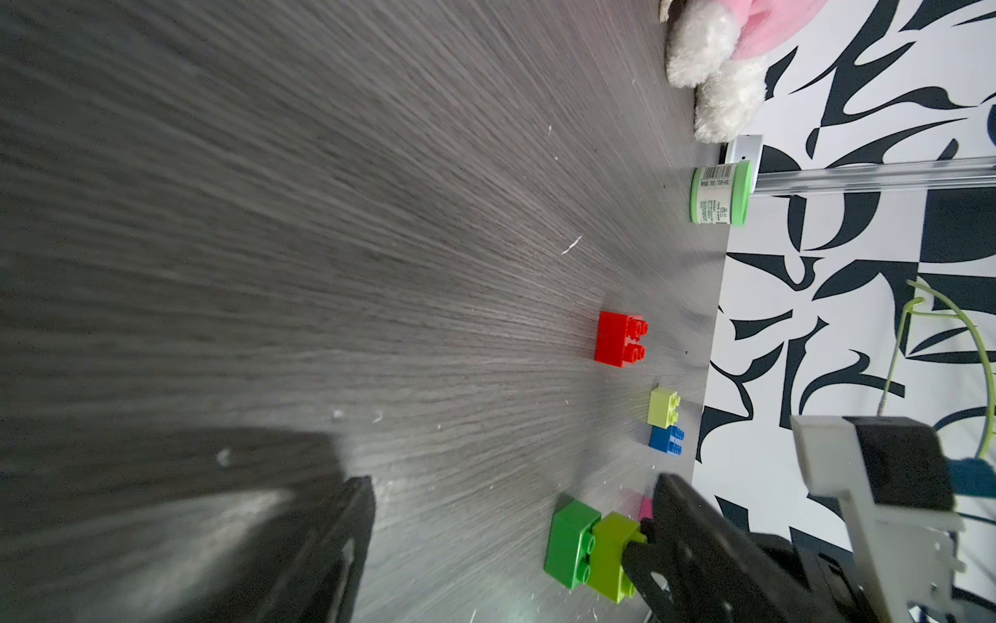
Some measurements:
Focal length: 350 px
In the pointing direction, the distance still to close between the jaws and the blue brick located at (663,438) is twenty-one centimetres.
